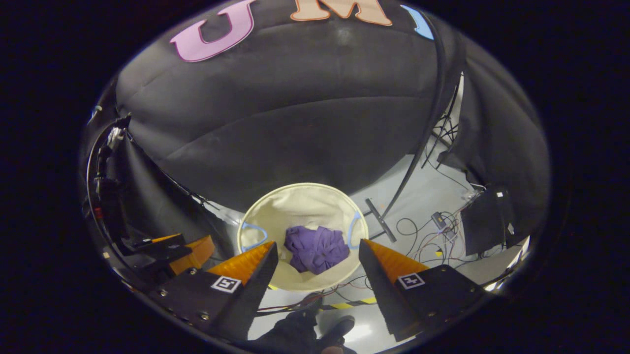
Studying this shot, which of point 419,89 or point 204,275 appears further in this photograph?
point 419,89

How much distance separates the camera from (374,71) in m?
0.386

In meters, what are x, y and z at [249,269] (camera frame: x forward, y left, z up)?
(0.094, 0.050, -0.075)

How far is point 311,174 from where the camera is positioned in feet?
2.451

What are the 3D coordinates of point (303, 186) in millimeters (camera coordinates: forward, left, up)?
(512, 40, -21)

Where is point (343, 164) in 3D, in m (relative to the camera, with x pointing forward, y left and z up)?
(0.765, -0.135, 0.092)

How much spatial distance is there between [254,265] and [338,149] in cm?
62.7

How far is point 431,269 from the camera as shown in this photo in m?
0.068

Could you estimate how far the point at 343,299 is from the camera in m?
0.627

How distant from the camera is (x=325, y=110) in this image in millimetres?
494

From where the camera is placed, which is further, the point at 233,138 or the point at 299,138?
the point at 299,138

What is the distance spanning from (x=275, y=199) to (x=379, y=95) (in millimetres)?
569

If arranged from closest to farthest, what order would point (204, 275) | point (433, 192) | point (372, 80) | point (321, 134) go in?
point (204, 275) → point (372, 80) → point (321, 134) → point (433, 192)

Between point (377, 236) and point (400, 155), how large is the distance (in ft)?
1.892

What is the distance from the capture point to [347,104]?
0.489 meters

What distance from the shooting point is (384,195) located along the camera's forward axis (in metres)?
1.043

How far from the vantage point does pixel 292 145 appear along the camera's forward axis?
0.581 meters

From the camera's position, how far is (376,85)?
43.5 cm

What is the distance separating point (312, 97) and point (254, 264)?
51.2 cm

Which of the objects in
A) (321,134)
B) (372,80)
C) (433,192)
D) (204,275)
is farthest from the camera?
(433,192)

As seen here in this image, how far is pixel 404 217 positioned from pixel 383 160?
0.444 m

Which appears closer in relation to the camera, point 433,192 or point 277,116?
point 277,116

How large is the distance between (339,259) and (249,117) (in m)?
0.685
